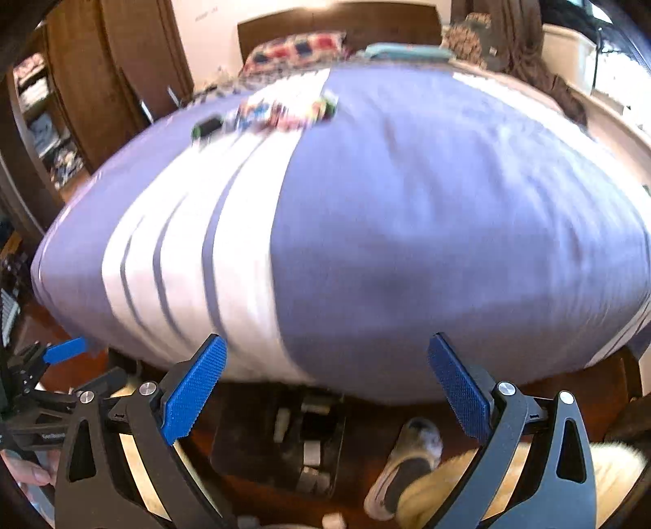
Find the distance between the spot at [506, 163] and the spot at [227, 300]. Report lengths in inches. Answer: 9.9 in
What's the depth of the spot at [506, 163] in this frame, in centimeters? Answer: 16.4 cm
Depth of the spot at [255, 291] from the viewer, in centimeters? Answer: 15.2 cm
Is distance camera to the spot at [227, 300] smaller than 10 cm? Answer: No
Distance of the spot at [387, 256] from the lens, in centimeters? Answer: 13.6 cm
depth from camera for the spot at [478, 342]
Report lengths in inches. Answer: 5.1 in
